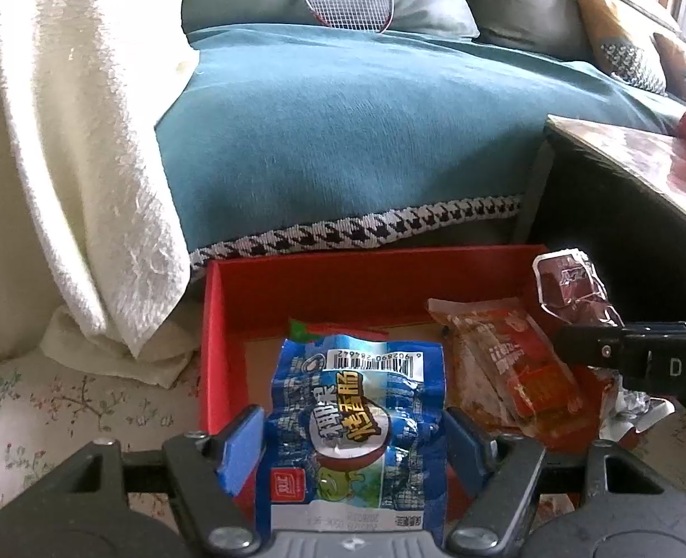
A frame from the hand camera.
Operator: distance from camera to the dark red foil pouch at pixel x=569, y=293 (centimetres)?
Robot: 18.9 cm
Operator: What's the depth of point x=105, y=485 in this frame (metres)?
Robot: 0.067 m
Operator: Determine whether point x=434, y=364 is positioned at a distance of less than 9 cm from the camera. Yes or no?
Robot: no
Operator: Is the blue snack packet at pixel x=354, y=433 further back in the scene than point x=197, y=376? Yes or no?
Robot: no
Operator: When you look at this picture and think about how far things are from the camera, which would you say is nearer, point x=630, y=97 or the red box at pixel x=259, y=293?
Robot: the red box at pixel x=259, y=293
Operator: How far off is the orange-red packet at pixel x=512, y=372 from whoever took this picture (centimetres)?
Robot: 26.8 cm
